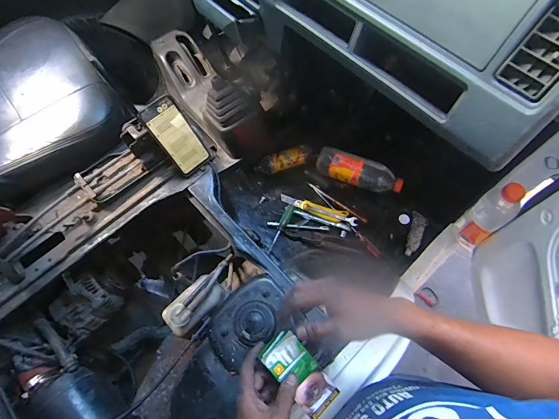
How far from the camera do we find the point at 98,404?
0.668 meters

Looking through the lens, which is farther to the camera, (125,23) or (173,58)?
(125,23)

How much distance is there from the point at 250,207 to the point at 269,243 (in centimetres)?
12.1

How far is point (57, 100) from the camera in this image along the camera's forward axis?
0.751 metres

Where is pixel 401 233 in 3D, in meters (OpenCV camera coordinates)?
(0.332, 0.065, 0.924)

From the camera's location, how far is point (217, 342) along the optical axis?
2.052ft

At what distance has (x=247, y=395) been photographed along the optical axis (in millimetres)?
443

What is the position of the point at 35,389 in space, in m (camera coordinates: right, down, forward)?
(-0.461, 0.340, 0.638)

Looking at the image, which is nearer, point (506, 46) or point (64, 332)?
point (506, 46)

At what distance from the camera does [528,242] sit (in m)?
0.677

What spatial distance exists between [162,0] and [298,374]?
119.7 centimetres

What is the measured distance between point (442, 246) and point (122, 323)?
0.881 meters

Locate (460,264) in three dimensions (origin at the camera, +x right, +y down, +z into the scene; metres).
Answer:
(0.762, 0.232, 1.423)

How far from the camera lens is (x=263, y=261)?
67.7cm

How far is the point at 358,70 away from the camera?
47.3 cm

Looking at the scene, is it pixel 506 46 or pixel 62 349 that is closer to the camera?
pixel 506 46

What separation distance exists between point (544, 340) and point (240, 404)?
1.233ft

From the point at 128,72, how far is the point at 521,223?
1130 mm

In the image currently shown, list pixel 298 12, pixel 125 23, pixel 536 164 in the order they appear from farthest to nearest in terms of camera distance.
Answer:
pixel 125 23 → pixel 536 164 → pixel 298 12

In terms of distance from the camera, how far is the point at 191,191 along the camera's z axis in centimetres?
74.3

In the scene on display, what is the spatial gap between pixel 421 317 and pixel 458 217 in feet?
1.789

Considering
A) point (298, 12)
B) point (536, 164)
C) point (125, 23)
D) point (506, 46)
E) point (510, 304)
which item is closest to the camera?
point (506, 46)

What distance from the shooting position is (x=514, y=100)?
35.6 centimetres
